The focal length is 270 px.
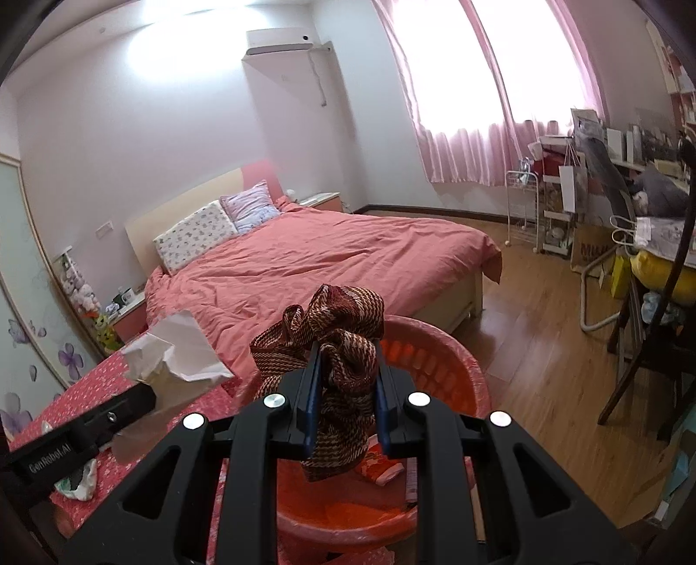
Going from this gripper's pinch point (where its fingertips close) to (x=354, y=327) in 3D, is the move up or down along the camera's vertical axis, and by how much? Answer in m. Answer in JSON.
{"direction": "up", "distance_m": 0.020}

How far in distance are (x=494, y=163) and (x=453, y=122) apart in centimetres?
49.1

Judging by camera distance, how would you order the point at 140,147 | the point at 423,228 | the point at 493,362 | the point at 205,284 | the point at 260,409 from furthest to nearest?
1. the point at 140,147
2. the point at 205,284
3. the point at 423,228
4. the point at 493,362
5. the point at 260,409

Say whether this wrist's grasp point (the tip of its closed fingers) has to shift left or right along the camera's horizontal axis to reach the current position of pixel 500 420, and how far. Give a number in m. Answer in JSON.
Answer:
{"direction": "right", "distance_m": 0.042}

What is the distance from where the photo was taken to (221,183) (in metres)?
2.014

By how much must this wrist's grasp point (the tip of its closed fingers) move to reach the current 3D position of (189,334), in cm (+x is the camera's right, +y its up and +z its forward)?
(-10.8, 0.2, 2.6)

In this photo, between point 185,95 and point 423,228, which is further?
point 185,95

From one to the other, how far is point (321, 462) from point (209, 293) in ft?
4.298

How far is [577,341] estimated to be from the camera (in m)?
0.835

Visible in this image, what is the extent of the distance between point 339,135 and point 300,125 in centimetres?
49.7

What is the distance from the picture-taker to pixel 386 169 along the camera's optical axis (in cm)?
267.5

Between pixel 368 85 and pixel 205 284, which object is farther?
pixel 368 85

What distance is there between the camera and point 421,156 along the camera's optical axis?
2.195 m

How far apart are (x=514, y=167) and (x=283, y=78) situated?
2.340 m

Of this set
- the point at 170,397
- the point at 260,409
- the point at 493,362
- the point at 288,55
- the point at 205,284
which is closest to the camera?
the point at 260,409

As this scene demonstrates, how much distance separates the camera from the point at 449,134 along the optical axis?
188.3 cm

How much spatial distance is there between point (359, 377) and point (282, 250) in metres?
1.408

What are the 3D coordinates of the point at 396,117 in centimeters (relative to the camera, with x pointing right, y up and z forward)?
(45.8, 160.7, 221.9)

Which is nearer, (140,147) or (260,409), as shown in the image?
(260,409)

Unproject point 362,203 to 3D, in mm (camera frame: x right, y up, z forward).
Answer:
(159, 960, 3115)

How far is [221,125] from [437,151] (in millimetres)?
1941

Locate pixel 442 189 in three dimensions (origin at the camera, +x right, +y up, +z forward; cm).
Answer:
(87.5, 88.8, 231.9)

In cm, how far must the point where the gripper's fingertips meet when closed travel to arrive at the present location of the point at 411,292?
68.8

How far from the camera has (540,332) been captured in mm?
969

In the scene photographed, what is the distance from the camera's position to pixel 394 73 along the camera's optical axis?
191.8cm

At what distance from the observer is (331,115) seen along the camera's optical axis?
2.567 meters

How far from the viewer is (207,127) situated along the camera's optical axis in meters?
1.838
